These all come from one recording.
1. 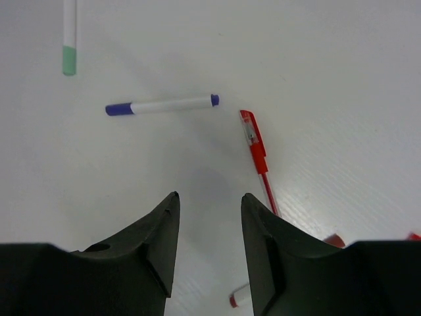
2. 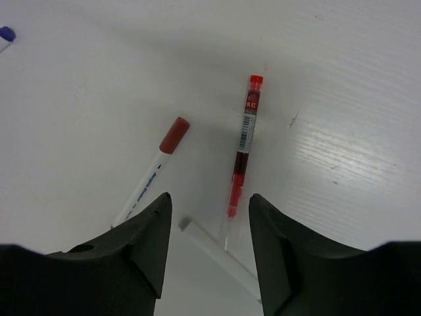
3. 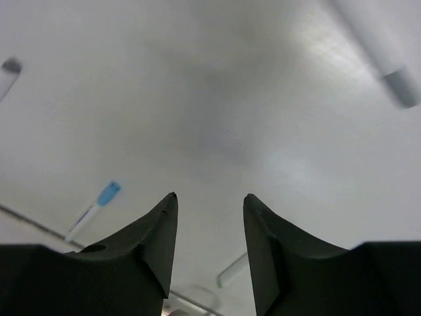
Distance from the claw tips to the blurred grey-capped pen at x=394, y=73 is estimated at 5.9 inches.
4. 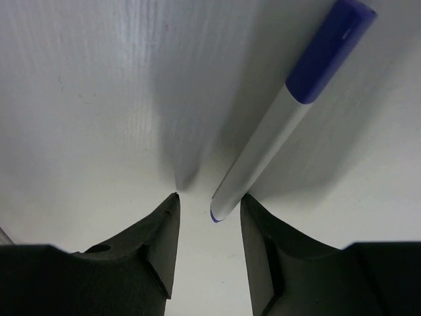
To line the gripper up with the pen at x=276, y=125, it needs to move 1.1 inches to the right.
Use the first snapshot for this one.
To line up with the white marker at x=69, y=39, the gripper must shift left.
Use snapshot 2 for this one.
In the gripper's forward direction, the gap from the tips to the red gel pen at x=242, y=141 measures 2.4 inches.
